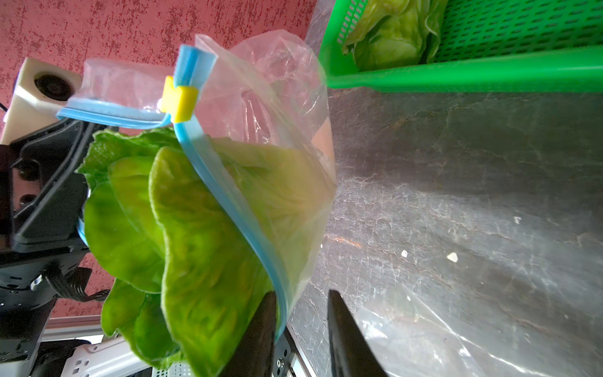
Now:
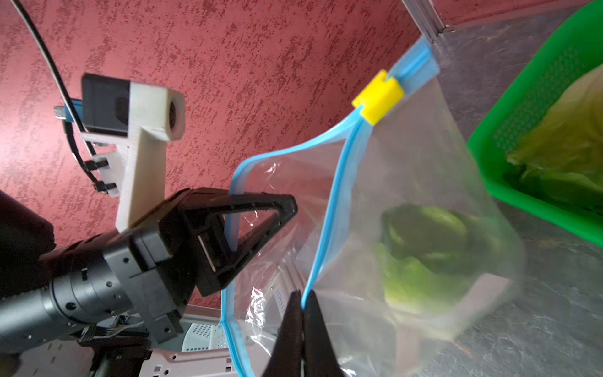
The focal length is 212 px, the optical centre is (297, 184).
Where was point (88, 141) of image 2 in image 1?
moved
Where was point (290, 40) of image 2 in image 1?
[170, 12]
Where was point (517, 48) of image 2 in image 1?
out of view
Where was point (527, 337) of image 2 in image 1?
[393, 208]
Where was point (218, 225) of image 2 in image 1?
moved
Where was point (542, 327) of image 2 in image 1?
[401, 194]
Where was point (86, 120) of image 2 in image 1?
moved
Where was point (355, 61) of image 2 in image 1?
[248, 25]
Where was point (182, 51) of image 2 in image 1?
[45, 37]
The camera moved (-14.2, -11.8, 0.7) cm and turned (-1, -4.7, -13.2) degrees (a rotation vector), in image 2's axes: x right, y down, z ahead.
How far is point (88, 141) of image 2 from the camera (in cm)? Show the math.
Match in image 1: it moved, so can't triangulate
Depth ≈ 12.8 cm
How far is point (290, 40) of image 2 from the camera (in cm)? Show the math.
Match in image 1: (170, 12)
Lens distortion: small, but non-square pixels can throw off triangulation
Depth ≈ 48.2 cm
